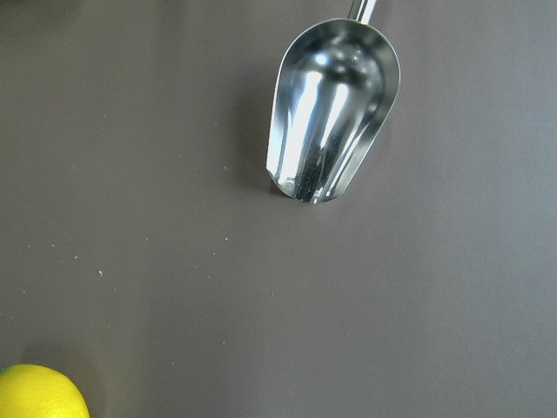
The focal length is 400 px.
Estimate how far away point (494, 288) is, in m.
0.33
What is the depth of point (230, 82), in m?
0.37
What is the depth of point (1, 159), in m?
0.37
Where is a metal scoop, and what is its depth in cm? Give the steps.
Location: (339, 74)
Endpoints: (277, 80), (386, 116)
Apparent size = √((386 − 277)² + (116 − 80)²) = 115 px
Actual size ≈ 9.3 cm
Depth = focal length × actual size ÷ apparent size = 400 × 9.3 ÷ 115 = 32.3 cm
